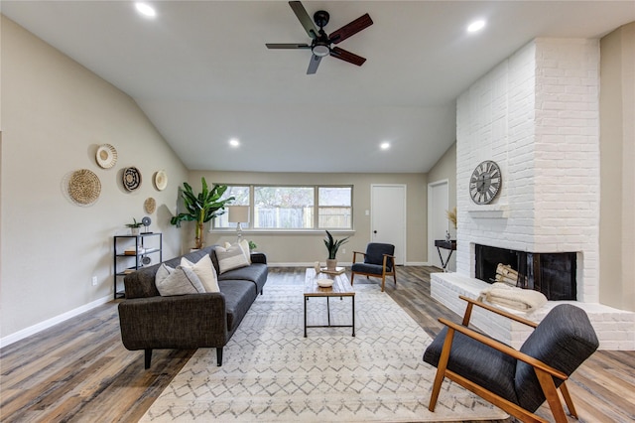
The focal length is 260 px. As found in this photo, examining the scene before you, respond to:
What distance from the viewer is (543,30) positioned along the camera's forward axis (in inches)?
102

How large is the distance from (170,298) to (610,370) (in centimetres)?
361

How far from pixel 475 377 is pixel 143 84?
4954mm

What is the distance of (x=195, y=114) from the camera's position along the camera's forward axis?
4551 millimetres

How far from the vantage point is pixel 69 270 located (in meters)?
3.17

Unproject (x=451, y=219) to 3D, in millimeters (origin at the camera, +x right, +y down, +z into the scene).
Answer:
(2494, 156, 4828)

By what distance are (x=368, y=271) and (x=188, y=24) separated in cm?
405

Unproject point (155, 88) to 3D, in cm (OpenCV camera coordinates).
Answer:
(-239, -181, 384)

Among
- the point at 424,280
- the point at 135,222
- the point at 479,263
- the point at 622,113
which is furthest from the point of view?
the point at 424,280

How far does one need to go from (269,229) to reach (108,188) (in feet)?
10.8

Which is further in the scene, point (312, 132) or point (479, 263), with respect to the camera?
point (312, 132)

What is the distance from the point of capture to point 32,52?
274 centimetres

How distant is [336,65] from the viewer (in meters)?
3.17

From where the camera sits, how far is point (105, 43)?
285cm

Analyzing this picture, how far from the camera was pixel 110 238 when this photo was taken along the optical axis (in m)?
3.79

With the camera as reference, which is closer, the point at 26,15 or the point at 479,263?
the point at 26,15

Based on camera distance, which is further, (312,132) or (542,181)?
(312,132)

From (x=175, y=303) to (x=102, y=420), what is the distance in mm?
748

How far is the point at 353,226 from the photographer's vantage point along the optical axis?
6371 millimetres

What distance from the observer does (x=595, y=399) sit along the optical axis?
1791 mm

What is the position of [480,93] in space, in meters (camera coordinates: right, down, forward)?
(2.16, -1.56, 3.44)

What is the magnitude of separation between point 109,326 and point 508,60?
5.48 metres

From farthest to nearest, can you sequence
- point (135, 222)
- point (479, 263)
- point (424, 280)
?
point (424, 280) → point (135, 222) → point (479, 263)
